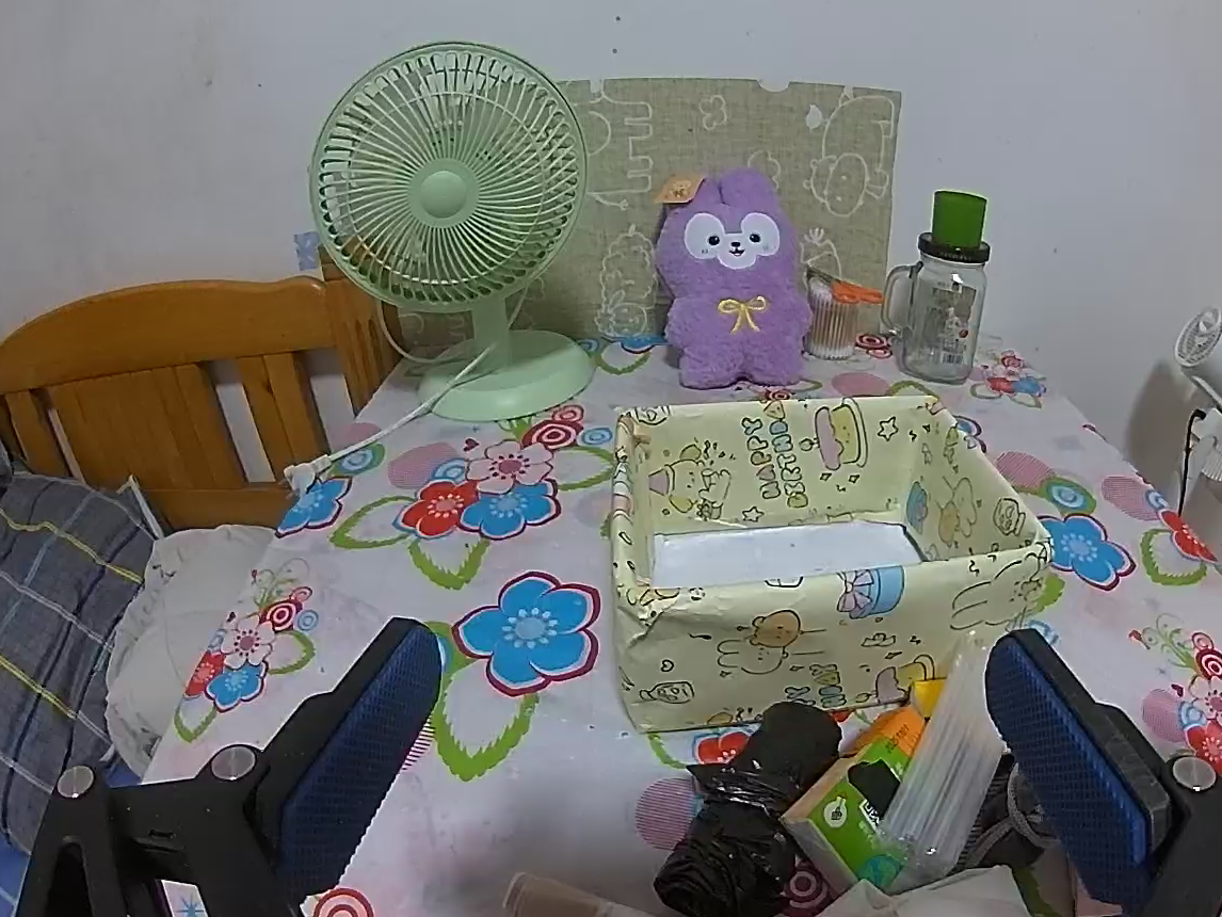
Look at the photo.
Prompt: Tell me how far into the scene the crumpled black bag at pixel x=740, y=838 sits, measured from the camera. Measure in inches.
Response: 8.6 in

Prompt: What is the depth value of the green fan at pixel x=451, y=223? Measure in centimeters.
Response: 43.3 cm

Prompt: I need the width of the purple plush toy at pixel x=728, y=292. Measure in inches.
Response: 5.1 in

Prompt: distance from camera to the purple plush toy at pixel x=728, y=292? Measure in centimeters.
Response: 59.1 cm

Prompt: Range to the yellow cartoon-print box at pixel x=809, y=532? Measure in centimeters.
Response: 41.8 cm

